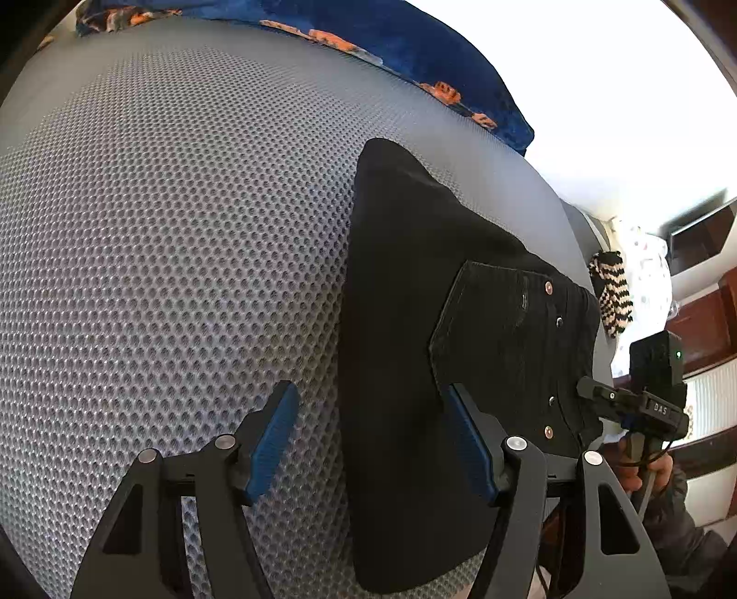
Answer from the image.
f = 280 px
farther object (point column 484, row 205 | point column 487, row 111):
point column 487, row 111
est. distance point column 285, row 543 to point column 310, row 431:
6.6cm
camera proximity point column 268, row 233 vs point column 285, row 543:
point column 285, row 543
range to point column 159, row 207:
12.7cm
point column 396, row 235 z-depth:
16.6cm
depth to point column 310, row 431:
13.7cm
straight-line distance point column 268, row 233 to point column 159, row 207:
7.4cm
